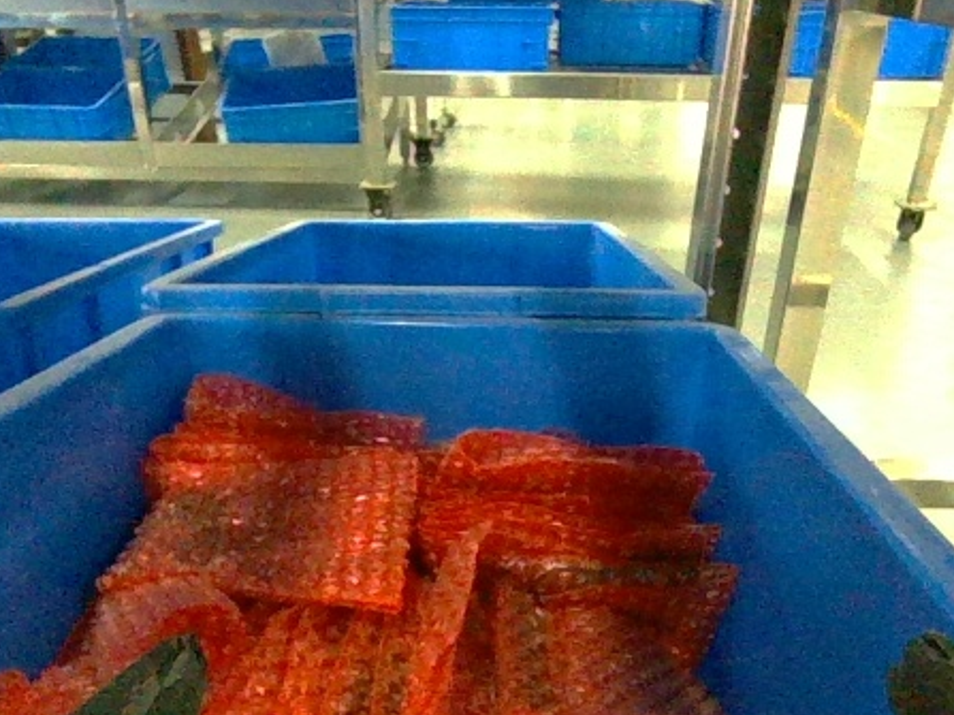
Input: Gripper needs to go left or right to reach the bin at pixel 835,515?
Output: right
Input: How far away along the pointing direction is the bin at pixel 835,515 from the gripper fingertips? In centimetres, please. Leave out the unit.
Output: 17.3
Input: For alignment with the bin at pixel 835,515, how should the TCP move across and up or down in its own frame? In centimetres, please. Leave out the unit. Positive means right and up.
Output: 11.7, -9.3
